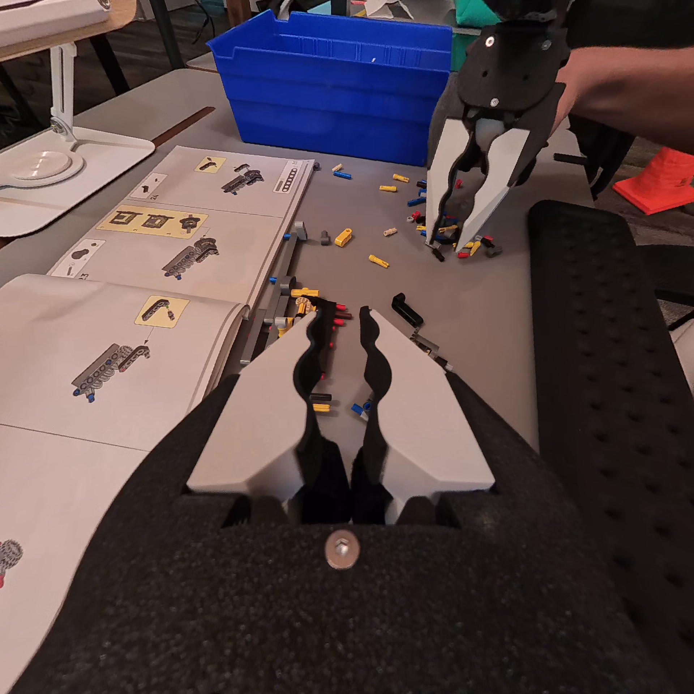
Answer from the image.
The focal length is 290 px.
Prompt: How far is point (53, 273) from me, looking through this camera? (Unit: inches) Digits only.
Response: 10.3

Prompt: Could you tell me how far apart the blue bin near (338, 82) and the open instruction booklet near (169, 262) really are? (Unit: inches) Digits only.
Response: 11.2

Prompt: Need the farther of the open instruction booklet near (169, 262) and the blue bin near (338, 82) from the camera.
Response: blue bin

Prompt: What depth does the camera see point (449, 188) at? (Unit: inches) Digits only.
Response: 10.5

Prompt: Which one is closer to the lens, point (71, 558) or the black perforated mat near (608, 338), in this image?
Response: point (71, 558)

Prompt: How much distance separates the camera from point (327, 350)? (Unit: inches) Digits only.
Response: 8.9

